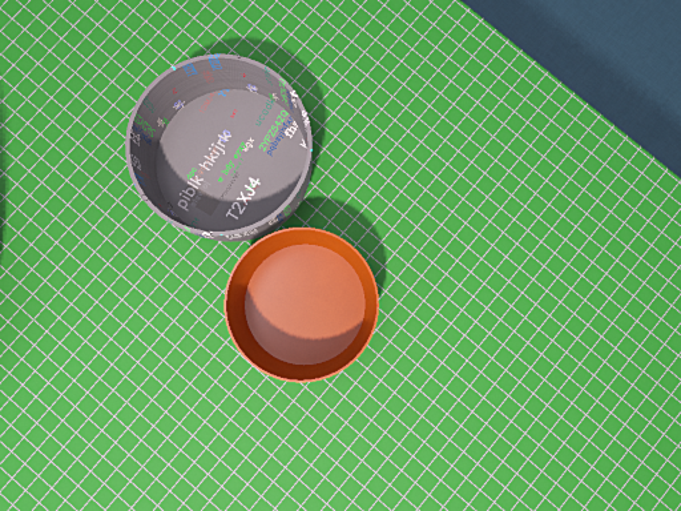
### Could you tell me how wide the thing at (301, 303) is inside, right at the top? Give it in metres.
0.090 m

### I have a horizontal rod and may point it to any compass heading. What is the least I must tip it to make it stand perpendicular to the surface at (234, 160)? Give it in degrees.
90 deg

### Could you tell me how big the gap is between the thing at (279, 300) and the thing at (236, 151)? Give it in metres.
0.007 m

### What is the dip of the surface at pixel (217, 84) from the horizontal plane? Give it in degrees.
85 deg

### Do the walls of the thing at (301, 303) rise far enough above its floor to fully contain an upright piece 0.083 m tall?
no

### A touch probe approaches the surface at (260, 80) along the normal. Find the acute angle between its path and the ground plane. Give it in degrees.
2 deg

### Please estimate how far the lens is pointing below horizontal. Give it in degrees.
85 deg

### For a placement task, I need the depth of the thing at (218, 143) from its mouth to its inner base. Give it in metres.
0.045 m

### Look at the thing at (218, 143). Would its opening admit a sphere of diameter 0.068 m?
yes

